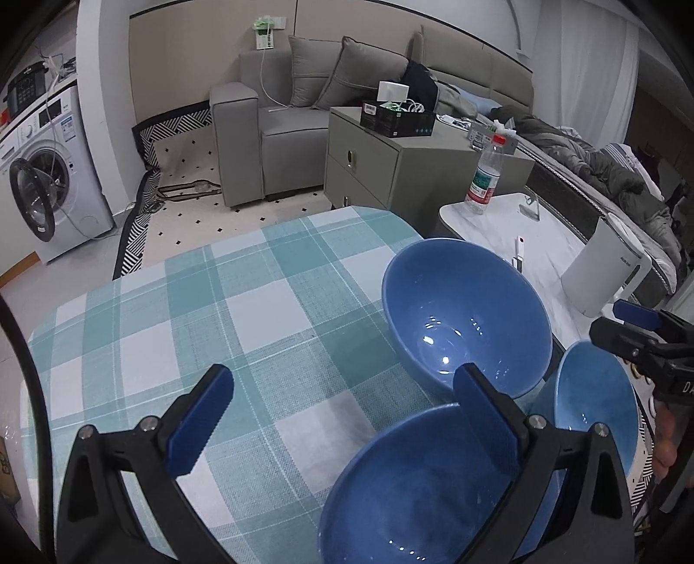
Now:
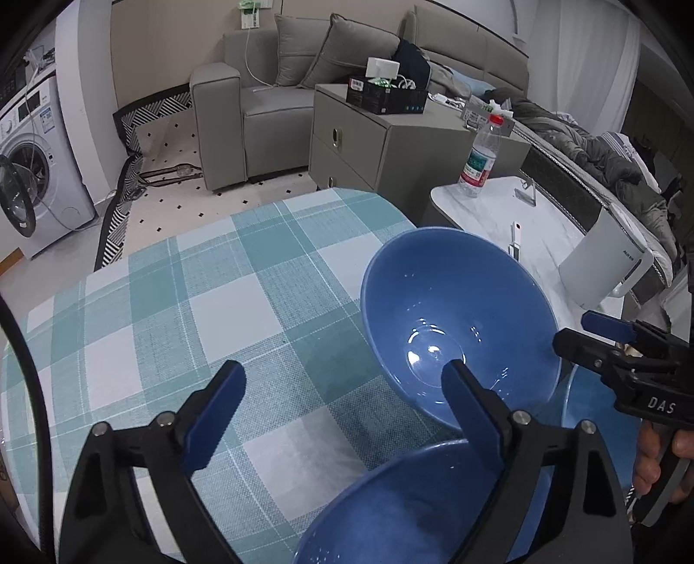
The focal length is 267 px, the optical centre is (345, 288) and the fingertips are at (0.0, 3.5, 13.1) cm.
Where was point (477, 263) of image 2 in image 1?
[478, 268]
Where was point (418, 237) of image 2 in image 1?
[428, 246]
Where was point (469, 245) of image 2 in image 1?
[474, 255]
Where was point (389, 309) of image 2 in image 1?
[405, 306]
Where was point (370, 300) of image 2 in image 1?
[390, 299]
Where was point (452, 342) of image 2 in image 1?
[458, 337]
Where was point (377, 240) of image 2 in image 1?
[392, 252]
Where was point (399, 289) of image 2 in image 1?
[413, 291]
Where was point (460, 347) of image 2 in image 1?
[465, 341]
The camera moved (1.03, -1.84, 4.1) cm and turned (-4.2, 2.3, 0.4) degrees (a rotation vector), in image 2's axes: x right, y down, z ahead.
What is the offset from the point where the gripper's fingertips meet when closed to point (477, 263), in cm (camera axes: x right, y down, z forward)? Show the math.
Match in image 1: (478, 268)
Lens distortion: small
Corrected for the turn = (478, 268) rotated by (4.2, -2.3, -0.4) degrees = (466, 248)
Shift in y = 248 − 263 = -15 px
Pixels from centre = 248 − 288 = -40 px
Depth = (focal length × move down − pixels from centre × move ahead) / shift = (267 × (-1.84) − (-40) × 4.1) / (-15) = (-491.28 − (-164)) / (-15) = -327.28 / (-15) = 21.8 cm
Right of the camera ≈ 11.9 cm
Down from the camera ≈ -2.2 cm
Offset = (right, down, depth) − fingertips = (11.9, -2.2, 21.8) − (0.0, 3.5, 13.1) = (11.9, -5.7, 8.7) cm
Between the fingers? no
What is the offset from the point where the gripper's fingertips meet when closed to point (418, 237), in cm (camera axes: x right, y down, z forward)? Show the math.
Match in image 1: (428, 246)
Lens distortion: small
Corrected for the turn = (428, 246) rotated by (4.2, -2.3, -0.4) degrees = (417, 226)
Shift in y = 226 − 237 = -11 px
Pixels from centre = 226 − 288 = -62 px
Depth = (focal length × move down − pixels from centre × move ahead) / shift = (267 × (-1.84) − (-62) × 4.1) / (-11) = (-491.28 − (-254.2)) / (-11) = -237.08 / (-11) = 21.6 cm
Right of the camera ≈ 6.2 cm
Down from the camera ≈ -4.2 cm
Offset = (right, down, depth) − fingertips = (6.2, -4.2, 21.6) − (0.0, 3.5, 13.1) = (6.2, -7.7, 8.5) cm
Between the fingers? no
